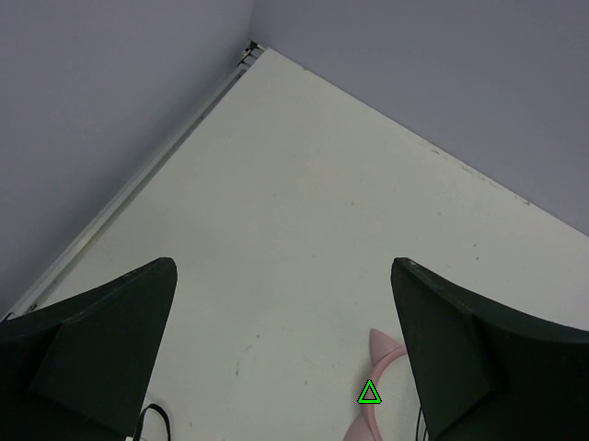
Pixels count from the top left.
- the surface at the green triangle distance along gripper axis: 5.6 centimeters
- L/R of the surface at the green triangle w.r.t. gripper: right
